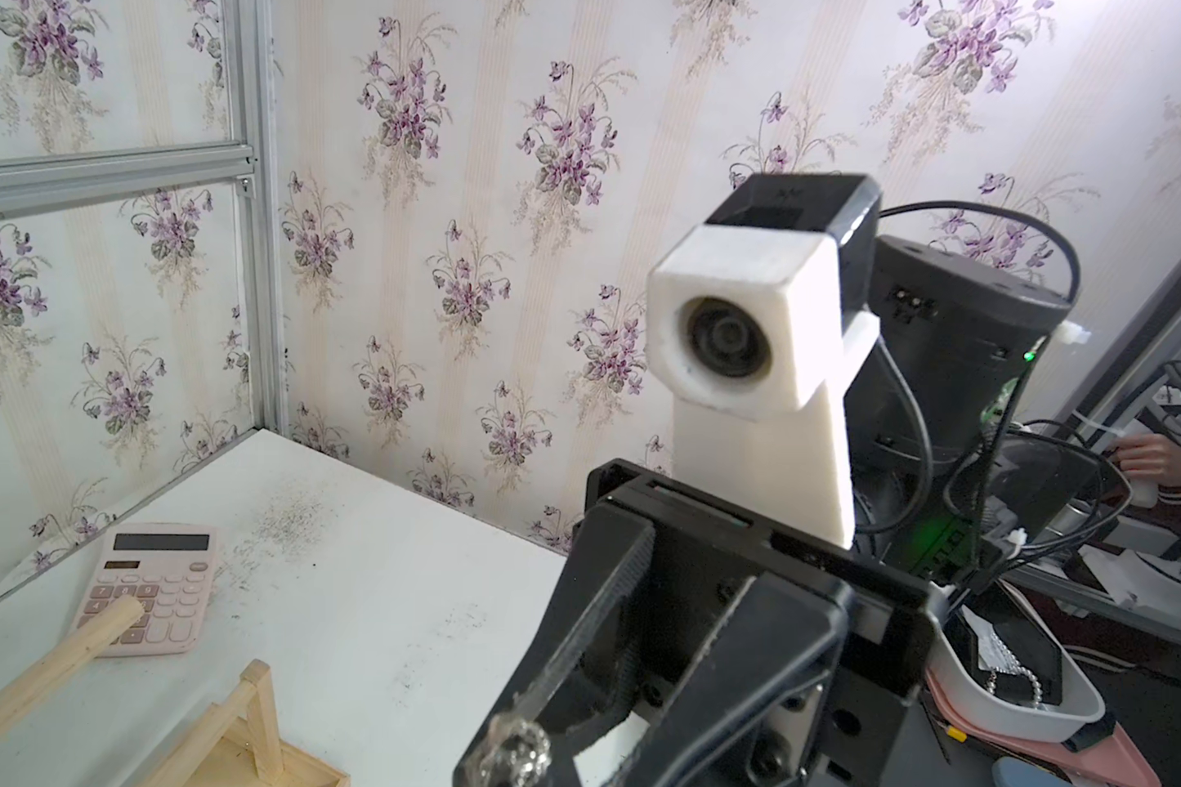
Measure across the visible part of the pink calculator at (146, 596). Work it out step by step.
True size ≈ 15.3 cm
Edge pixels: (146, 523), (146, 655)
Size in the image = 655 − 523 = 132 px
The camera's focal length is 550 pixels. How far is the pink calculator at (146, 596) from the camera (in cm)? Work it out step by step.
Distance from the camera = focal length × true size / size in the image = 550 × 15.3 / 132 = 63.8 cm
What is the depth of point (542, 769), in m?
0.08
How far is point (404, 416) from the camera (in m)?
0.88
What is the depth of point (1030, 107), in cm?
50.4
